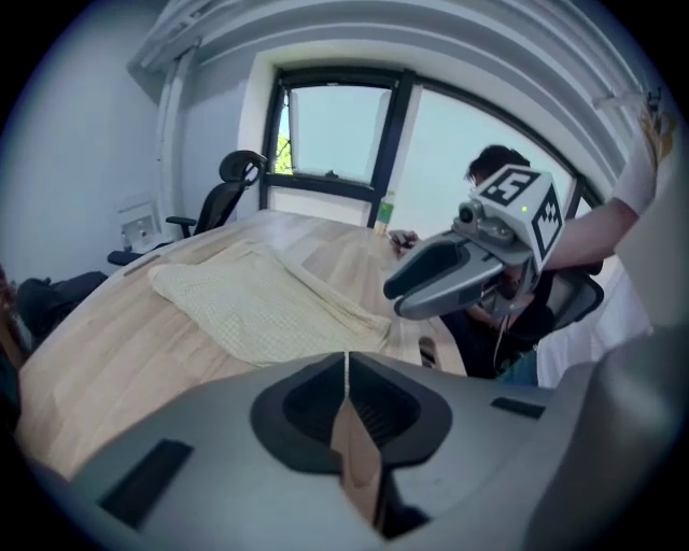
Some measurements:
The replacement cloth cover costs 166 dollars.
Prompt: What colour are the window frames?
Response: Black

Prompt: From the camera's point of view, which is nearer: the point at (x=238, y=270) or the point at (x=268, y=307)?
Response: The point at (x=268, y=307) is in front.

Prompt: Distance of the point at (x=268, y=307) relative to the point at (x=340, y=124)?
Response: It's about 143.1 centimeters.

Prompt: Which is nearer to the camera, would you say: the point at (x=234, y=167) or the point at (x=411, y=201)?
Response: The nearer one is the point at (x=234, y=167).

Prompt: Quick one: depth of the point at (x=391, y=131)?
Response: The camera is 77.2 centimeters from the point at (x=391, y=131).

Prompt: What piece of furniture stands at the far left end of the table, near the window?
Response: An office chair

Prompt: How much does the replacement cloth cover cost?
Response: 166 dollars

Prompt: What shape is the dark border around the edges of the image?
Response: Round, like a fisheye view

